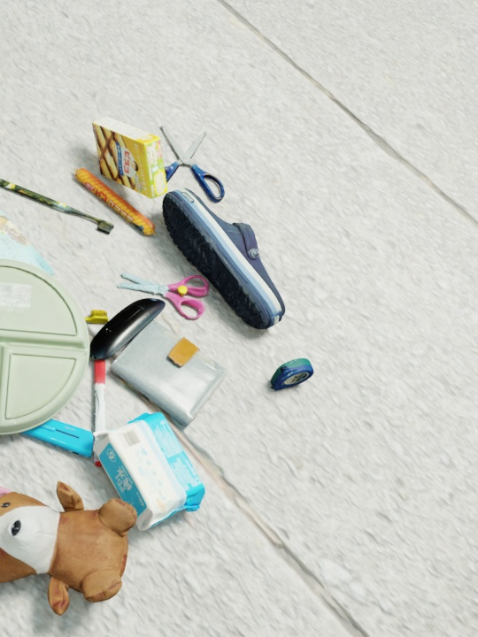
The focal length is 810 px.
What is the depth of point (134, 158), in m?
1.177
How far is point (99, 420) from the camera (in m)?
1.044
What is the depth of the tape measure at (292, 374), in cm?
111.0
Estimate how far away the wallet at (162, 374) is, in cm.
109.2
